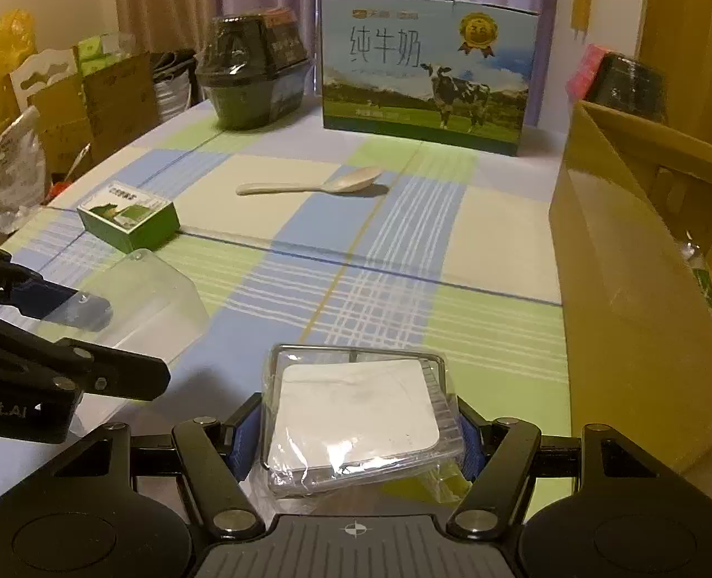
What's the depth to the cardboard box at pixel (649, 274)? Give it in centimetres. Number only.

14

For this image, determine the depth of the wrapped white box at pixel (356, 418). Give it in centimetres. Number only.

12

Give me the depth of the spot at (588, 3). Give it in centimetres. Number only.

68

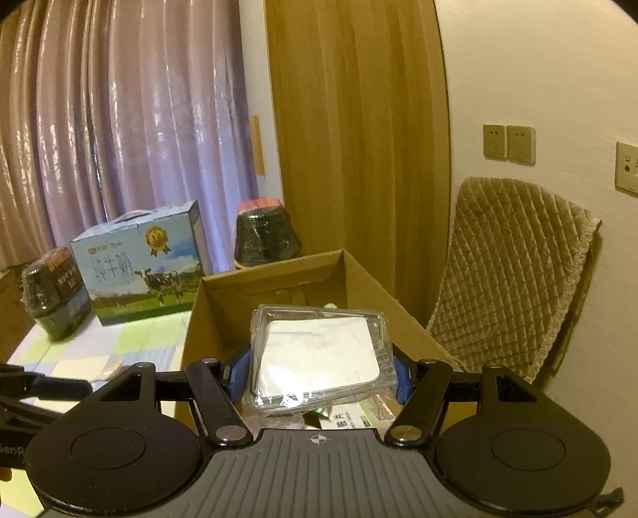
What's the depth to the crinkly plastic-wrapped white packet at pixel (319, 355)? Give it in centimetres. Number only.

12

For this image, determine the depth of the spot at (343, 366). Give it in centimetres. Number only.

12

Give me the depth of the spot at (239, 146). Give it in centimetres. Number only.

131

